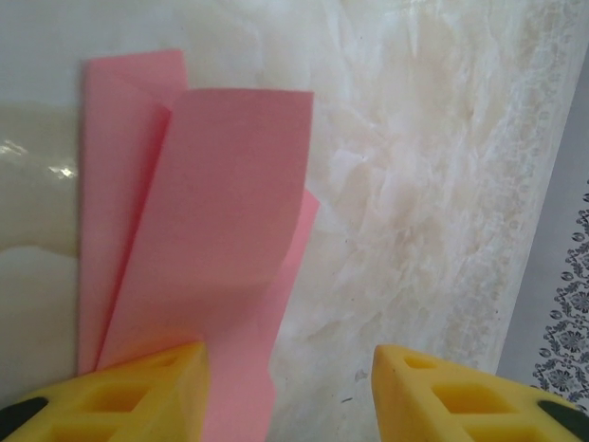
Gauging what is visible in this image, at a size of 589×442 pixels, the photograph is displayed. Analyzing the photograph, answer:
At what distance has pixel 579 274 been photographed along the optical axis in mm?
542

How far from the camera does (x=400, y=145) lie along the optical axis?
15.7 cm

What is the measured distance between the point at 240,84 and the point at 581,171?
0.609 meters

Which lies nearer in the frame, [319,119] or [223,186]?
[223,186]

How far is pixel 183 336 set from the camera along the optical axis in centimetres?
9.0

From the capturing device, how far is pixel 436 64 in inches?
6.54

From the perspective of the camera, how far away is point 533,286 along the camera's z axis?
21.50 inches

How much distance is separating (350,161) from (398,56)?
1.82 inches

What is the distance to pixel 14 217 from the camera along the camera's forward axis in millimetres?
60

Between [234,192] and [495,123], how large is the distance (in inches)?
8.99

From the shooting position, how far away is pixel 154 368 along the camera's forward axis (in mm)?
75

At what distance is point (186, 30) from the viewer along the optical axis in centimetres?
7.5

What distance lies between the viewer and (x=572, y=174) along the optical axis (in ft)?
1.730

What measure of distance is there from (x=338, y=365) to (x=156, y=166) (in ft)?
0.387

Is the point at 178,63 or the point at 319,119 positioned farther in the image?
the point at 319,119

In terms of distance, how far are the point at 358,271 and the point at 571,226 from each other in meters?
0.535

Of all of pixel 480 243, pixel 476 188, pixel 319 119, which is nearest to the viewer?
pixel 319 119

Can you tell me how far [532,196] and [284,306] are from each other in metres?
0.423

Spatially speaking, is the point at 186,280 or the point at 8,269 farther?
the point at 186,280

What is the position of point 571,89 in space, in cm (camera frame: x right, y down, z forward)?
(35.0, -16.6, 47.5)

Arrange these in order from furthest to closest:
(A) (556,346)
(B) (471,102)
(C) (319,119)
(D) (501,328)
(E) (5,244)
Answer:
(A) (556,346) → (D) (501,328) → (B) (471,102) → (C) (319,119) → (E) (5,244)

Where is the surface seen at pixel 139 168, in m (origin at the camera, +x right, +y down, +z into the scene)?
(-0.031, -0.011, 0.074)

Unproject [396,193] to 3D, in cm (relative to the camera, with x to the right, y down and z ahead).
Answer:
(4.5, -1.2, 16.3)
